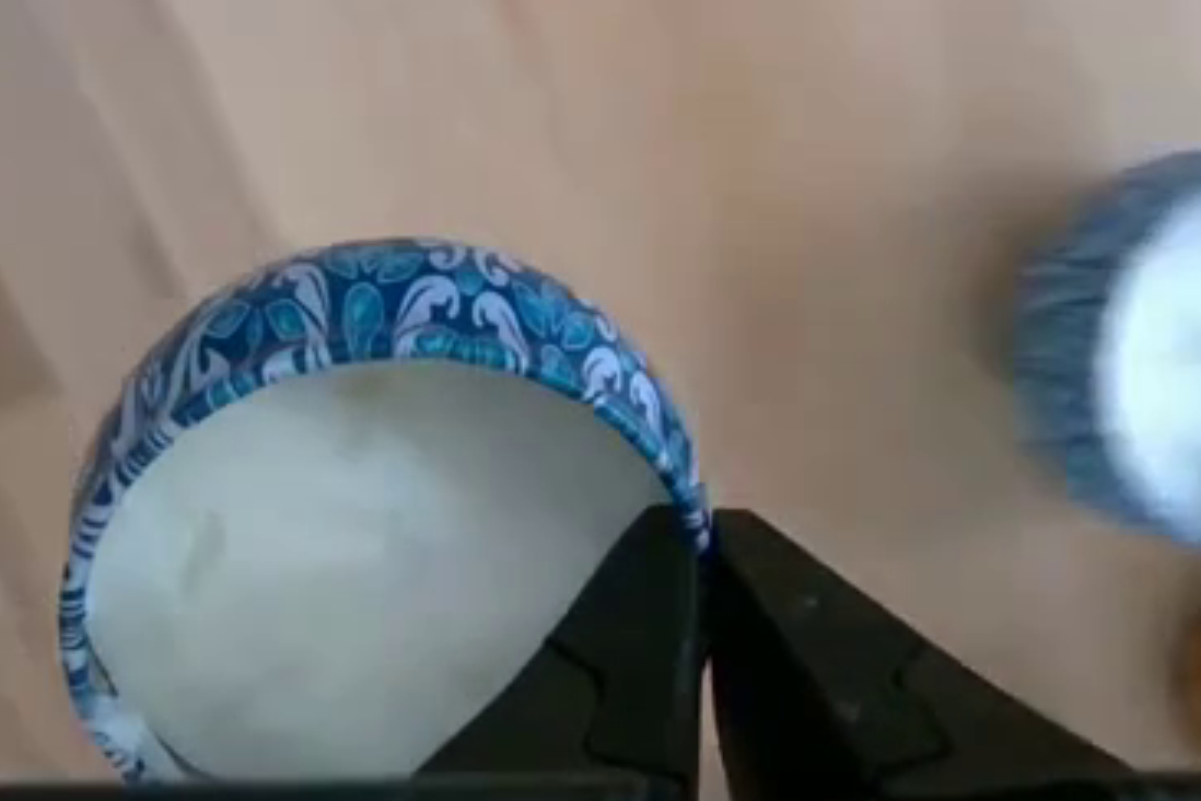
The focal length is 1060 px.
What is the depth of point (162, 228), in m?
0.303
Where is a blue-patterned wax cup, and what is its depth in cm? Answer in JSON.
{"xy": [1071, 283], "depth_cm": 16.1}
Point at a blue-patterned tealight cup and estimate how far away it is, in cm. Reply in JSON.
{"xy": [401, 316], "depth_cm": 8.9}
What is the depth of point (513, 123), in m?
0.169
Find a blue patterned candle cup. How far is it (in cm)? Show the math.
Location: (392, 434)
Edge pixels: (78, 710), (601, 313)
Size in the image = sqrt((601 - 78)^2 + (710 - 313)^2) = 657 px
True size ≈ 6.1 cm
Depth = focal length * true size / size in the image = 1060 * 6.1 / 657 = 9.8 cm
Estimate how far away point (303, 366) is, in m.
0.087
